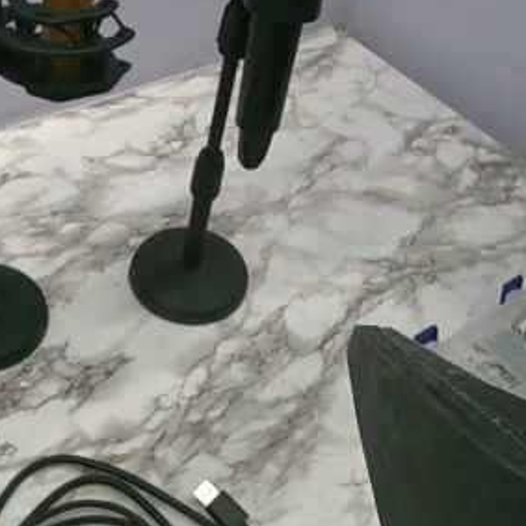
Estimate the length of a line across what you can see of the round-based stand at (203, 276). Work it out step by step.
Actual size ≈ 10.9 cm
Edge pixels: (129, 276), (248, 276)
Size in the image = 248 - 129 = 119 px
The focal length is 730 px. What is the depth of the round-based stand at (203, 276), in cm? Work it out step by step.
Depth = focal length · actual size / size in the image = 730 · 10.9 / 119 = 66.9 cm
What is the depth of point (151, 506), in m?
0.520
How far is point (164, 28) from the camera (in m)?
0.863
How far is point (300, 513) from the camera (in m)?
0.535
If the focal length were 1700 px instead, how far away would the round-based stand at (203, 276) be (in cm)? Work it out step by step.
Depth = focal length · actual size / size in the image = 1700 · 10.9 / 119 = 155.7 cm
